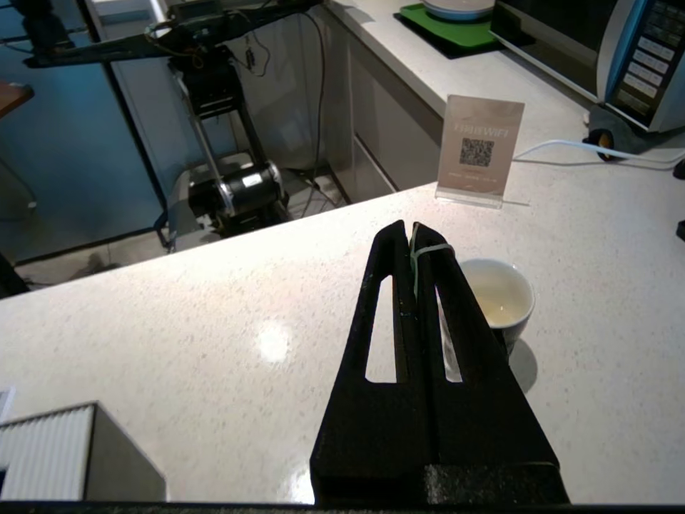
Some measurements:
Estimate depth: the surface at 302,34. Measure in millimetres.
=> About 1658 mm from the camera.
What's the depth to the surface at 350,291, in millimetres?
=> Estimated at 578 mm.
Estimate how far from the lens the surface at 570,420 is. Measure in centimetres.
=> 44.9 cm.
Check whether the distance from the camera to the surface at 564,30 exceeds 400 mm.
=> yep
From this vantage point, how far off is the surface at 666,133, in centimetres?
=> 76.0 cm, roughly.
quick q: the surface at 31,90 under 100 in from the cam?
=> yep
